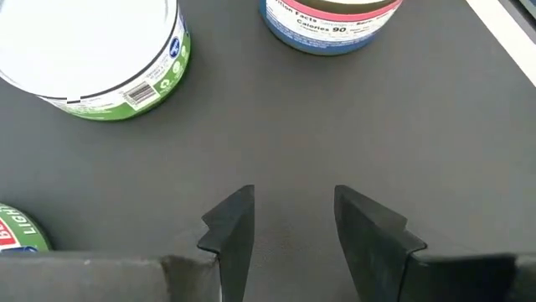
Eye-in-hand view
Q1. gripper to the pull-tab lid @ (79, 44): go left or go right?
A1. left

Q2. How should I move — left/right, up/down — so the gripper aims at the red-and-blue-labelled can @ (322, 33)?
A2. right 16 millimetres; up 66 millimetres

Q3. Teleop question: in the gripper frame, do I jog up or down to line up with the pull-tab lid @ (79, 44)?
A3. up

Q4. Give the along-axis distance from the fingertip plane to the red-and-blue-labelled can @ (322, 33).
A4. 50 millimetres

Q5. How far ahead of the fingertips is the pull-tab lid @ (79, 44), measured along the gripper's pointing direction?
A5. 30 millimetres

